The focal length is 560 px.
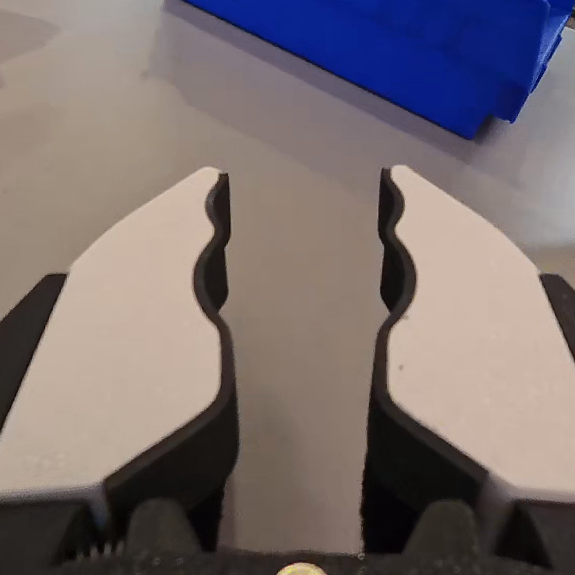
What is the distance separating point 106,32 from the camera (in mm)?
353

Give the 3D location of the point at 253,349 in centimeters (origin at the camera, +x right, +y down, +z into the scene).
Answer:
(-1.3, 2.1, 22.0)

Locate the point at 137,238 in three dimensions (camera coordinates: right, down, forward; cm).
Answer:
(-2.7, -1.0, 10.1)

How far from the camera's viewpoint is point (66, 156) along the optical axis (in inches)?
10.56

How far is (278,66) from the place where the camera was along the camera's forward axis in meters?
0.375

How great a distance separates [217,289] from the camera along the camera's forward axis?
0.345 feet

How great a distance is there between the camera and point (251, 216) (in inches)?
10.56

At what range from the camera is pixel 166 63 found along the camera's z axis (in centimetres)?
34.4

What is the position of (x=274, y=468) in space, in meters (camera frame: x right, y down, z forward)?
(-0.004, 0.057, 0.193)

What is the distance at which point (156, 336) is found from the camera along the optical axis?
8.3 cm

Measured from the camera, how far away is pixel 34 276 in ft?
0.722

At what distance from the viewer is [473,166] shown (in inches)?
13.48
